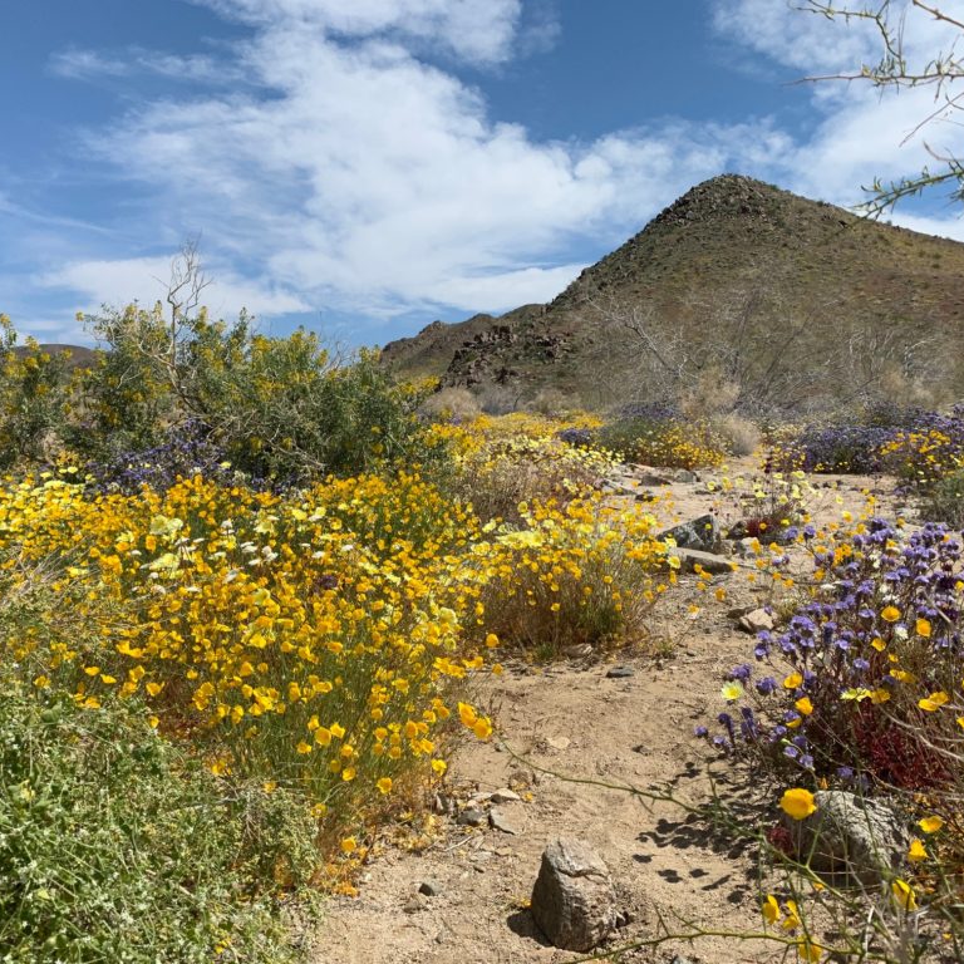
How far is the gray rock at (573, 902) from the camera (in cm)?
229.3
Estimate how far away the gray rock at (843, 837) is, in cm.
230.3
